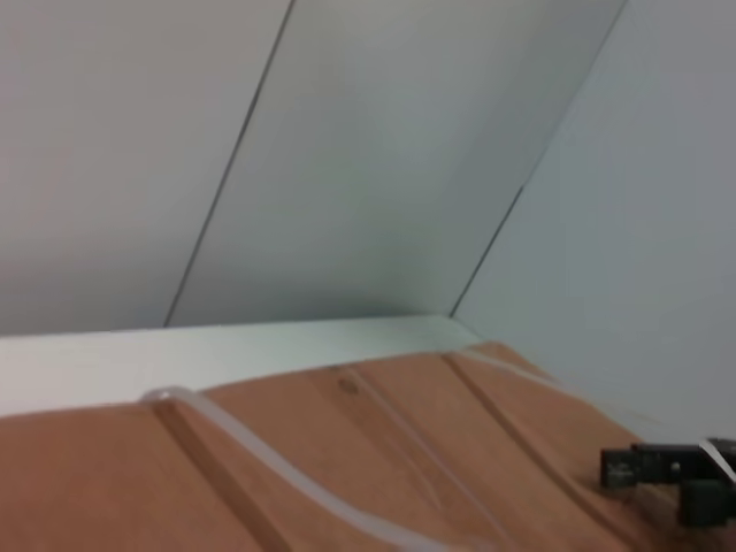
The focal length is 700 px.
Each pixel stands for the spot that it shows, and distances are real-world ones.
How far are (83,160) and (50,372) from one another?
168 millimetres

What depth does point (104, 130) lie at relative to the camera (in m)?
0.56

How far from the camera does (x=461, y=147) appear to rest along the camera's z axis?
0.81 m

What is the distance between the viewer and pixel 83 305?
24.96 inches

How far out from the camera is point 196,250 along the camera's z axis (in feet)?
2.22

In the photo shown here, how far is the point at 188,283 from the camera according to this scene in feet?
2.27

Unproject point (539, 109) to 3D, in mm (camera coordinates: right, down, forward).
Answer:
(215, -203, 844)

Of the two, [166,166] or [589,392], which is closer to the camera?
[166,166]

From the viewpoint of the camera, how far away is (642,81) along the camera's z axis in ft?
2.65

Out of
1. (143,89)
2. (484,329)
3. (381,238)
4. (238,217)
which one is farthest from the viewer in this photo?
(484,329)

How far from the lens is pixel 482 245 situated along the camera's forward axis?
3.056 ft

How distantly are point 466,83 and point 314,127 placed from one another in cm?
18.7

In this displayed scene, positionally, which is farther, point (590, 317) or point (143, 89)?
point (590, 317)

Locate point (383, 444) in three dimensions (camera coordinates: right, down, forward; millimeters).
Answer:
(10, 75, 318)

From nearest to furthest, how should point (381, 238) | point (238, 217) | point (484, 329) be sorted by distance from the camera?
point (238, 217) → point (381, 238) → point (484, 329)

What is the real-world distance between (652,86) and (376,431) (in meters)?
0.64

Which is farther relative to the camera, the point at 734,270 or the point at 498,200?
the point at 498,200

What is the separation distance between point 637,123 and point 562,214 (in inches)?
5.27

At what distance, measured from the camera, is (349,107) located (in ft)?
2.25

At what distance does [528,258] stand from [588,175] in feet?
0.41

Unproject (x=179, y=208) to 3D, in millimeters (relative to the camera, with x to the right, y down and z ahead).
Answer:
(-164, -64, 638)

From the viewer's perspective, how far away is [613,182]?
2.724 ft

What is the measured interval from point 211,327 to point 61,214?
0.597ft
